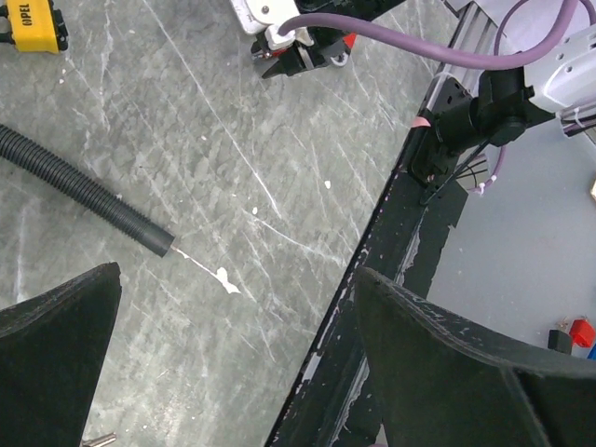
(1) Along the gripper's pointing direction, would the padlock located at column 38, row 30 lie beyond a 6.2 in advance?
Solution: Yes.
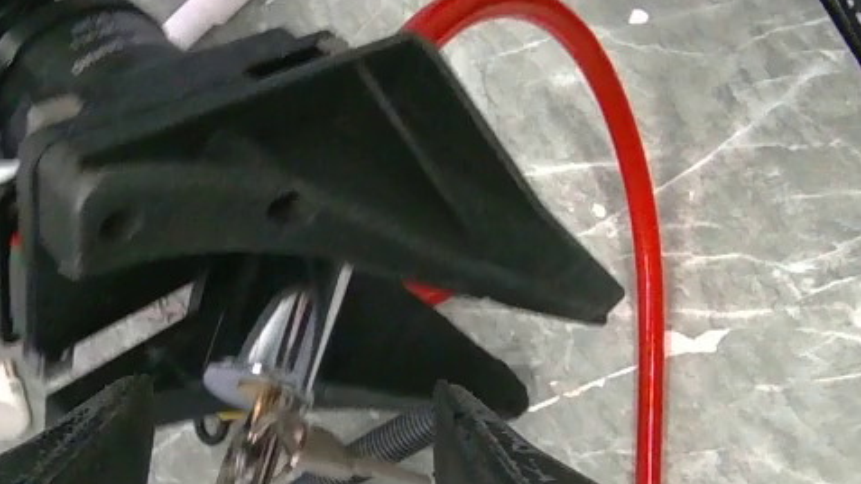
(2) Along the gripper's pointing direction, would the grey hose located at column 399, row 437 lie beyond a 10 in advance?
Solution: No.
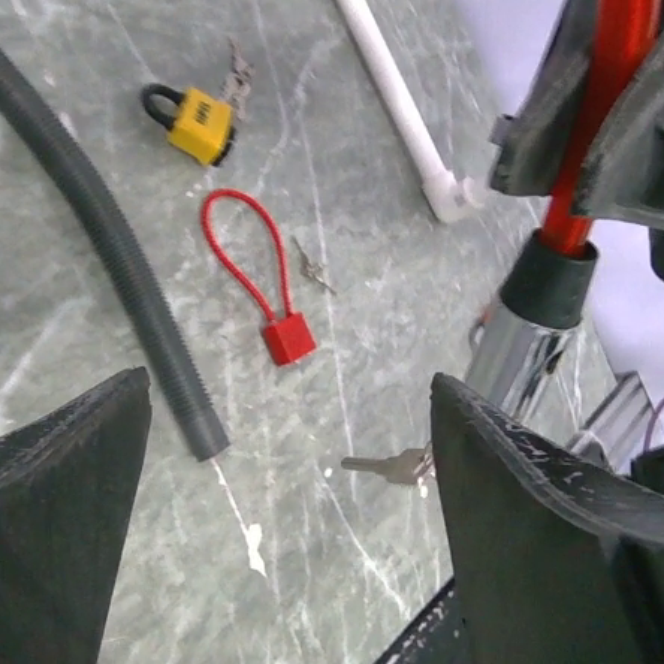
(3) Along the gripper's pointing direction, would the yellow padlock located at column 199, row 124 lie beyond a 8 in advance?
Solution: Yes.
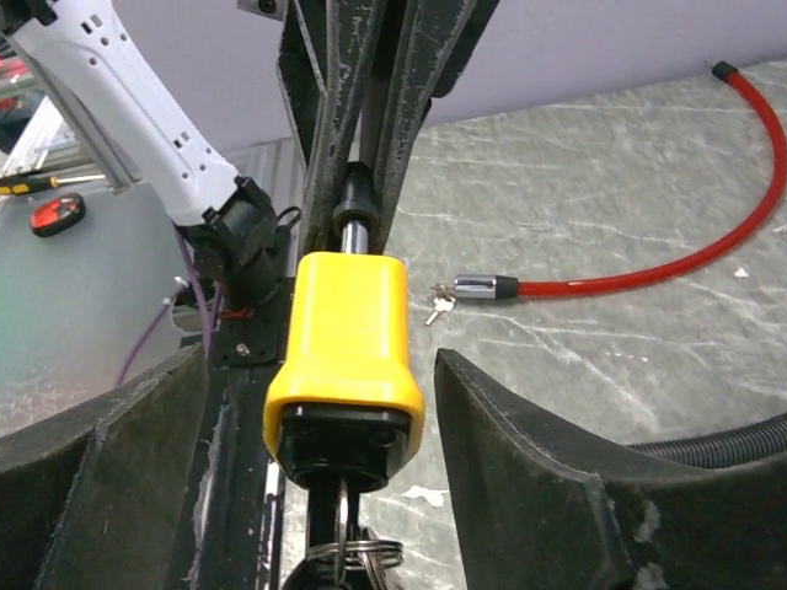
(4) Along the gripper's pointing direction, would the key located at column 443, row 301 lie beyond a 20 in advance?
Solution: No.
